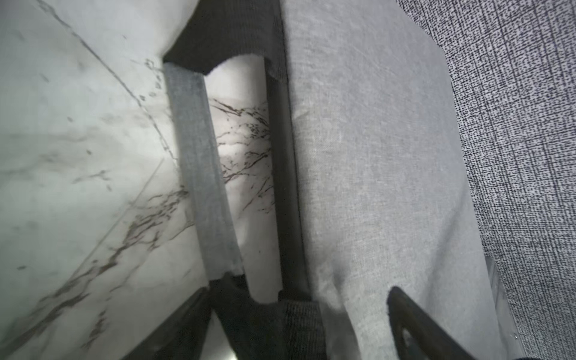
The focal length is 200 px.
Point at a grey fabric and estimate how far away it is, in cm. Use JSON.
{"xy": [184, 81], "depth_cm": 9.9}
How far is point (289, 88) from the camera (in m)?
0.101
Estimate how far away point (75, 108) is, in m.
0.076
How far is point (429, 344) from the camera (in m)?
0.067
